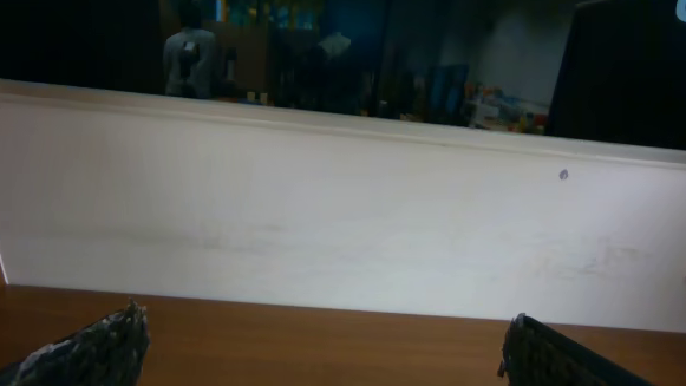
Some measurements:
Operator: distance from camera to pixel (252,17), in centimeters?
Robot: 87.6 centimeters
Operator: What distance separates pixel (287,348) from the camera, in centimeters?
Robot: 66.4 centimeters
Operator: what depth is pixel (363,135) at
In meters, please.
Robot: 0.676 meters
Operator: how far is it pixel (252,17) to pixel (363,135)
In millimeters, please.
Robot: 437 millimeters
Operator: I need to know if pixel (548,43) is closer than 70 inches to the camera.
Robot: yes
